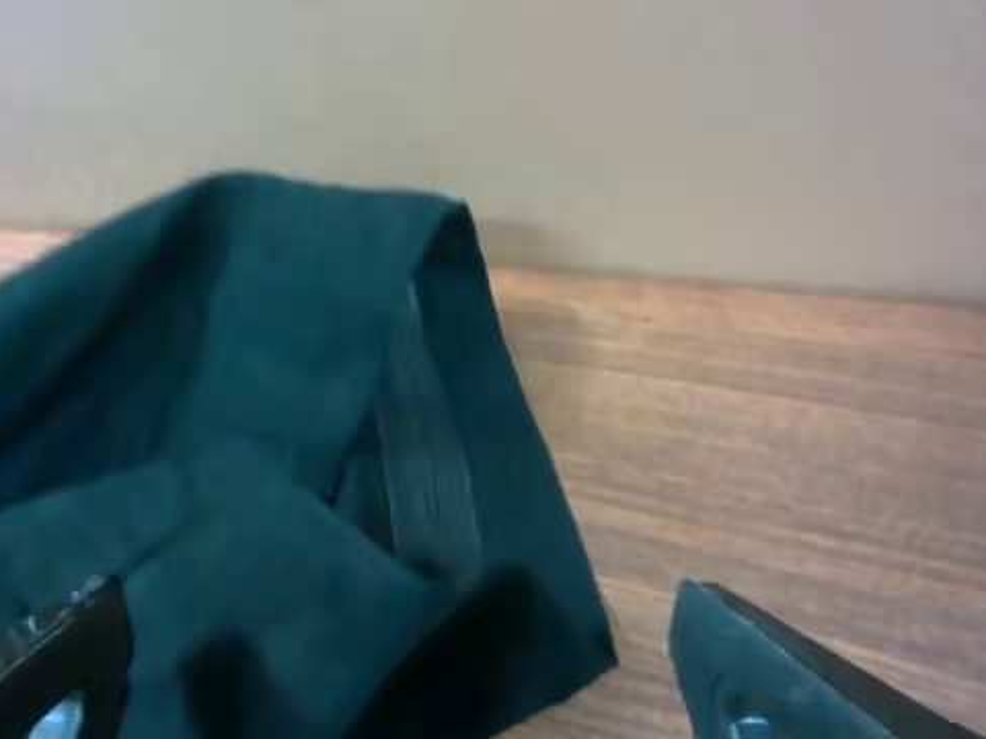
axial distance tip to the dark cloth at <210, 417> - 3.8 in.
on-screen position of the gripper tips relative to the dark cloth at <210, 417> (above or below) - Below.
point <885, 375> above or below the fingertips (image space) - Above.
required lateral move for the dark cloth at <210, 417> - Left.
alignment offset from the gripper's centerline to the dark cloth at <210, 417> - Left: 2.4 in and down: 0.8 in.
